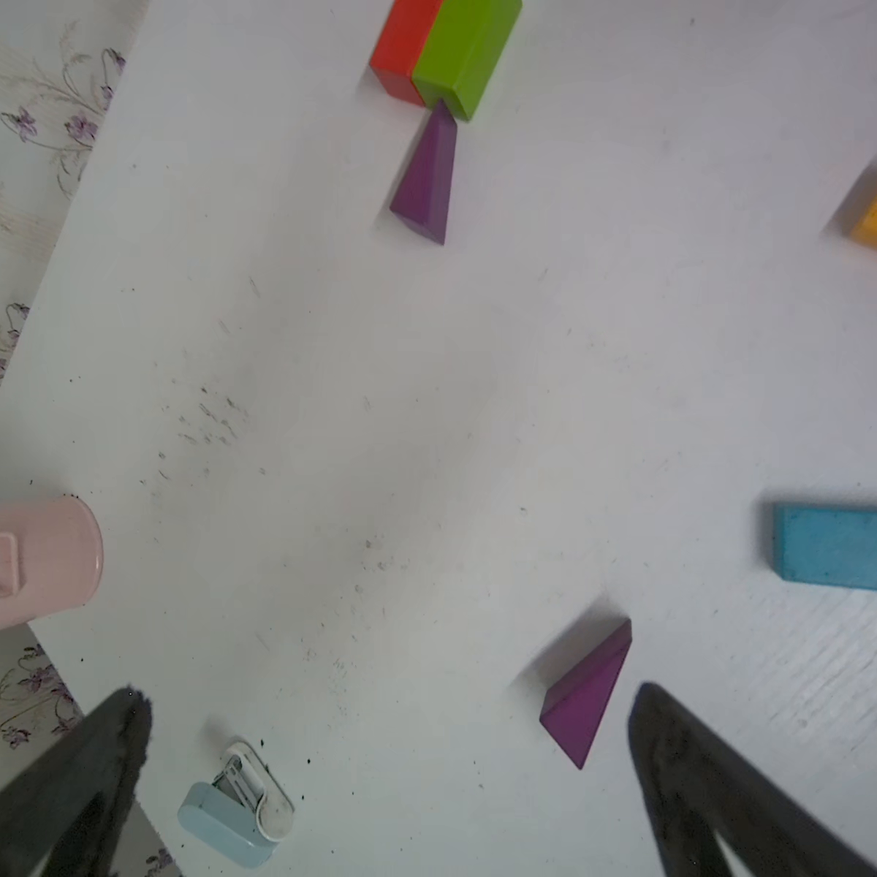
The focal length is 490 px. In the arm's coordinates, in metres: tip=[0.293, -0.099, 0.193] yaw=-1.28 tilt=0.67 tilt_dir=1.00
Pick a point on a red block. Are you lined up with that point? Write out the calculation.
Red block: at (395, 62)
Spot straight below the gripper: (551, 539)
Error right in the image ≈ -0.073 m
Error up in the image ≈ 0.242 m
Image right, in the arm's axes = (cos(yaw), sin(yaw)) = (cos(-1.28), sin(-1.28)) = (0.287, -0.958)
Image up, in the arm's axes = (-sin(yaw), cos(yaw)) = (0.958, 0.287)
Move = error right · image right + error up · image up = -0.073 · (0.287, -0.958) + 0.242 · (0.958, 0.287) = (0.211, 0.139) m
Goal = tip + move = (0.293, -0.099) + (0.211, 0.139) = (0.504, 0.040) m
Length of the move = √(0.211² + 0.139²) = 0.253 m
Lined up (within 0.02 m)? 0.253 ≥ 0.02, so no
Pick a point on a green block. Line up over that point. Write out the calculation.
Green block: at (453, 52)
Spot straight below the gripper: (551, 539)
Error right in the image ≈ -0.039 m
Error up in the image ≈ 0.235 m
Image right, in the arm's axes = (cos(yaw), sin(yaw)) = (cos(-1.28), sin(-1.28)) = (0.287, -0.958)
Image up, in the arm's axes = (-sin(yaw), cos(yaw)) = (0.958, 0.287)
Move = error right · image right + error up · image up = -0.039 · (0.287, -0.958) + 0.235 · (0.958, 0.287) = (0.214, 0.105) m
Goal = tip + move = (0.293, -0.099) + (0.214, 0.105) = (0.507, 0.006) m
Length of the move = √(0.214² + 0.105²) = 0.238 m
Lined up before the move (within 0.02 m)? 0.238 ≥ 0.02, so no
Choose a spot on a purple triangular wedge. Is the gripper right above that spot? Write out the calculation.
Purple triangular wedge: at (424, 190)
Spot straight below the gripper: (551, 539)
Error right in the image ≈ -0.059 m
Error up in the image ≈ 0.176 m
Image right, in the arm's axes = (cos(yaw), sin(yaw)) = (cos(-1.28), sin(-1.28)) = (0.287, -0.958)
Image up, in the arm's axes = (-sin(yaw), cos(yaw)) = (0.958, 0.287)
Move = error right · image right + error up · image up = -0.059 · (0.287, -0.958) + 0.176 · (0.958, 0.287) = (0.152, 0.107) m
Goal = tip + move = (0.293, -0.099) + (0.152, 0.107) = (0.445, 0.008) m
Length of the move = √(0.152² + 0.107²) = 0.186 m
Lined up (within 0.02 m)? 0.186 ≥ 0.02, so no
